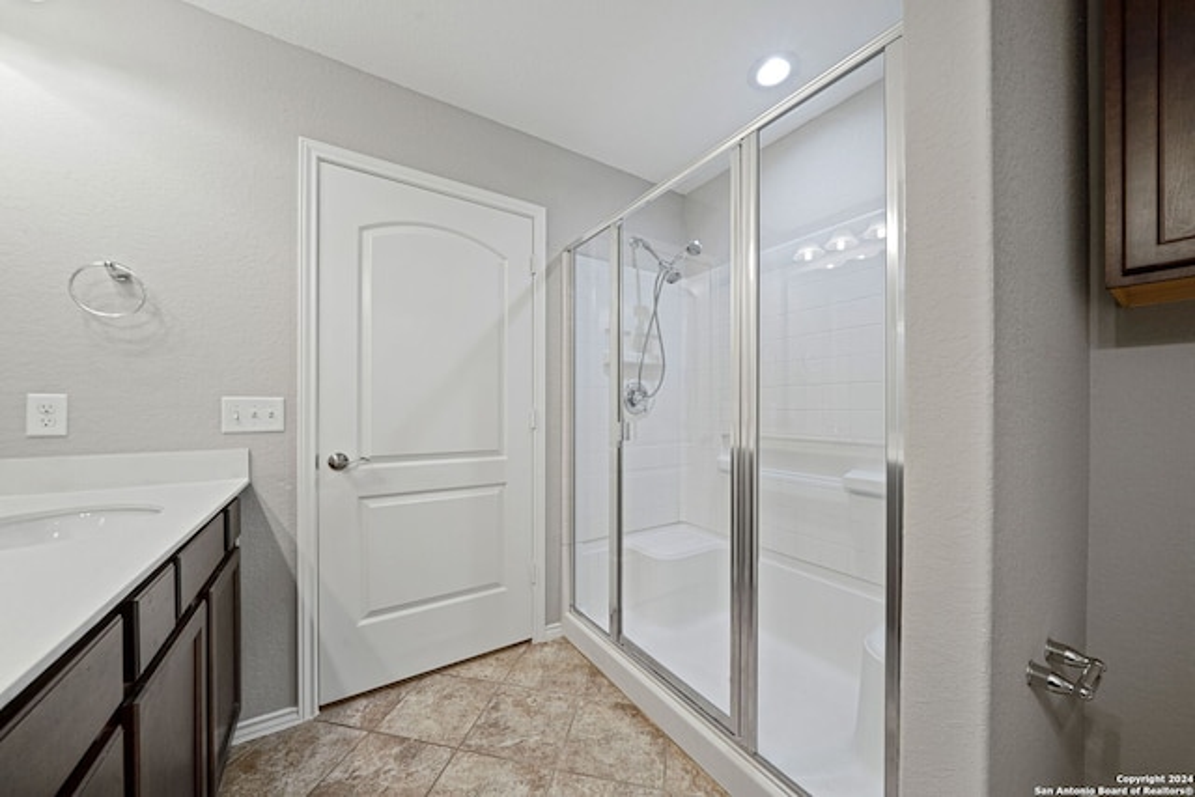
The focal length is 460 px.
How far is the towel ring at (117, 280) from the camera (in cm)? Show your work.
Edge pixels: (67, 289), (146, 290)
Actual size: about 23.7 cm
Size in the image = sqrt((146 - 67)^2 + (290 - 289)^2) = 79 px
Depth = focal length * actual size / size in the image = 460 * 23.7 / 79 = 138.0 cm
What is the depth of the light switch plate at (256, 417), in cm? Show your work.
Edge pixels: (220, 414), (284, 414)
Actual size: about 21.9 cm
Size in the image = 284 - 220 = 64 px
Depth = focal length * actual size / size in the image = 460 * 21.9 / 64 = 157.4 cm
